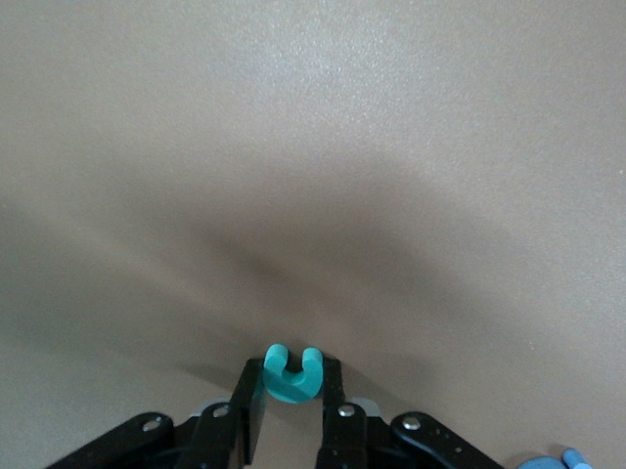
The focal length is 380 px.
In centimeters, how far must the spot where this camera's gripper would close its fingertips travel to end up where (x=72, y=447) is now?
10.4

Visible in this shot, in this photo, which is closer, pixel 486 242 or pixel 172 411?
pixel 486 242

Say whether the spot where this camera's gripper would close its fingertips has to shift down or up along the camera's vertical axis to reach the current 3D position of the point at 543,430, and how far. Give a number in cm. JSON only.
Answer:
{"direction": "down", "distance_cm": 1.9}

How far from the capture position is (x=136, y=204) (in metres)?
0.141

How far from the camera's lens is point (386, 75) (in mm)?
128

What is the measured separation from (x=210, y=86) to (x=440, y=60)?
7.9 centimetres

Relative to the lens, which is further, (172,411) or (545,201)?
(172,411)

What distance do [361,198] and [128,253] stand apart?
0.301 ft

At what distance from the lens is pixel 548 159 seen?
0.133 m

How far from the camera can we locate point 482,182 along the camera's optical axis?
0.136 meters

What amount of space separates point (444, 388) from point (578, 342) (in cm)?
5.6

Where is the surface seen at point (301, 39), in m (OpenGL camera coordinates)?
(-0.005, 0.067, -0.126)

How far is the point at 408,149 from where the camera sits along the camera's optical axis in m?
0.134

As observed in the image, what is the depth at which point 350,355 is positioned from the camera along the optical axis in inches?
6.05

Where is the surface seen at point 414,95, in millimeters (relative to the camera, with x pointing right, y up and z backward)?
(34, 49, -130)

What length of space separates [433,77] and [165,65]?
0.092m

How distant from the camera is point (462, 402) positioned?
6.20 inches

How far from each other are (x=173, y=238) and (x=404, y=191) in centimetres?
8.8

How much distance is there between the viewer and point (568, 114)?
0.425ft

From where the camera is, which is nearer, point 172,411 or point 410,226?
point 410,226

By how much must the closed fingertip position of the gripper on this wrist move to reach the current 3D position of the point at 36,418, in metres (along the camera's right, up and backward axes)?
(-0.112, -0.017, -0.001)

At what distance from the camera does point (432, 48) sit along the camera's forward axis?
0.126 meters

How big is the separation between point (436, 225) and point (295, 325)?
0.067 m

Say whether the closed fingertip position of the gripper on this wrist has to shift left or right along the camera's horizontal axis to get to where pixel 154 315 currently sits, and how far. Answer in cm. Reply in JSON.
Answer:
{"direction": "left", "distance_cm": 5.5}

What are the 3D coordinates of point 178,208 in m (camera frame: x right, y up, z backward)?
(-0.051, 0.011, -0.141)
